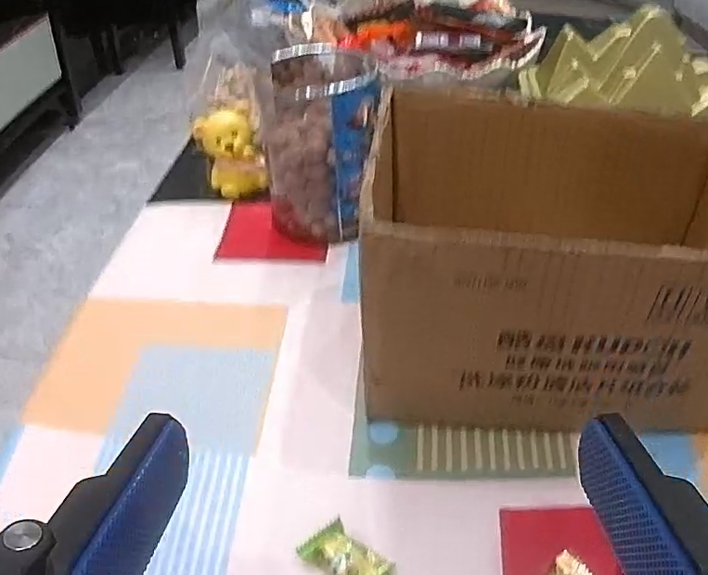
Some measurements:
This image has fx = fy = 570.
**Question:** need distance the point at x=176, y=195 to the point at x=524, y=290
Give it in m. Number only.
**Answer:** 0.401

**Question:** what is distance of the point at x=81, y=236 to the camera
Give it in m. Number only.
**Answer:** 1.189

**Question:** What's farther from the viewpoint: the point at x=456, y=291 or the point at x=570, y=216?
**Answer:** point at x=570, y=216

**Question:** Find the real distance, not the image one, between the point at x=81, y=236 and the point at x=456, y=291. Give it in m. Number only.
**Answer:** 1.155

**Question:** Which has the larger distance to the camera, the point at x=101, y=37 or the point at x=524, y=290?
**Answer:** point at x=101, y=37

